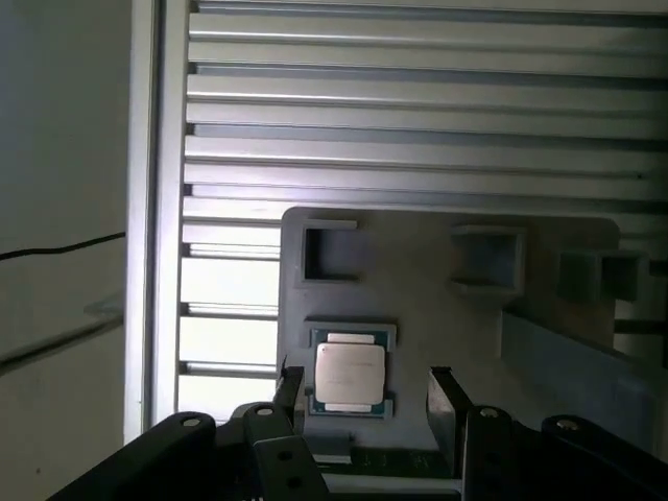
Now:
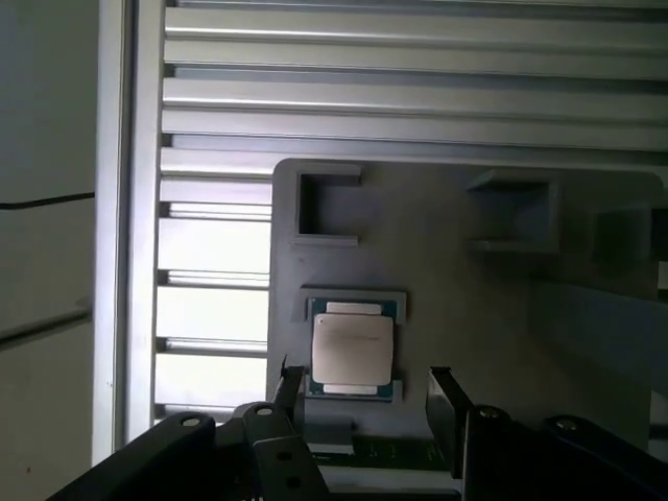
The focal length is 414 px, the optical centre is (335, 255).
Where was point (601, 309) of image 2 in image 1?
[555, 349]
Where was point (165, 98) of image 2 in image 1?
[187, 153]
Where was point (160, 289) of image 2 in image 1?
[182, 319]
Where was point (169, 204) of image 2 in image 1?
[190, 244]
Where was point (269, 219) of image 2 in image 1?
[278, 258]
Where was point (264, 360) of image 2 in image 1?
[273, 381]
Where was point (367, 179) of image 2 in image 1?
[364, 226]
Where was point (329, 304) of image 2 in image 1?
[329, 335]
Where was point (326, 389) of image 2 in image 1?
[327, 408]
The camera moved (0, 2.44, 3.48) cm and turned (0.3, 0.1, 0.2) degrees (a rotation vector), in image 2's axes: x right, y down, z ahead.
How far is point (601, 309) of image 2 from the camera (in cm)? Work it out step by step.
In image 1: (555, 349)
Lens distortion: small
With the camera's turn undone = (555, 349) rotated by (-0.3, -0.1, -0.2) degrees = (555, 350)
Parallax in x = 555 - 601 = -46 px
Pixels from centre = 555 - 335 = 220 px
Depth = (focal length * move right - pixels from centre * move ahead) / parallax = (414 * 0 - 220 * 3.48) / (-46) = (0 - 765.6) / (-46) = -765.6 / (-46) = 16.6 cm
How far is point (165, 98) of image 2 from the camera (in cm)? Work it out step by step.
In image 1: (187, 153)
Lens distortion: small
With the camera's turn undone = (187, 153) rotated by (-0.3, -0.1, -0.2) degrees = (186, 156)
Parallax in y = 156 - 98 = 58 px
Pixels from centre = 156 - 255 = -99 px
Depth = (focal length * move down - pixels from centre * move ahead) / parallax = (414 * 2.44 - (-99) * 3.48) / 58 = (1010.16 - (-344.52)) / 58 = 1354.68 / 58 = 23.4 cm
